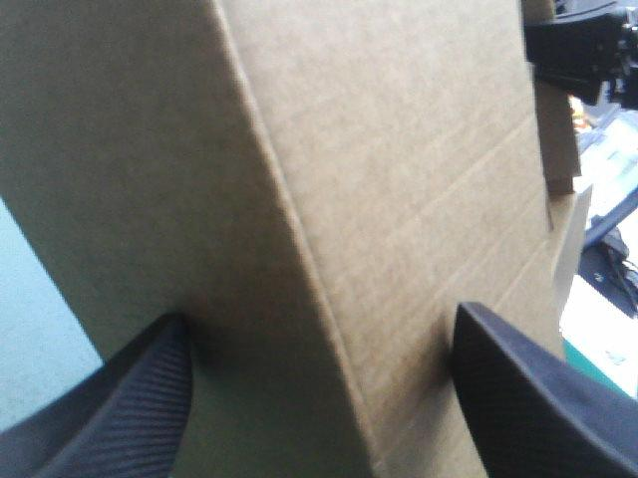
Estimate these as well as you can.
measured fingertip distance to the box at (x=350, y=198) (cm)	4
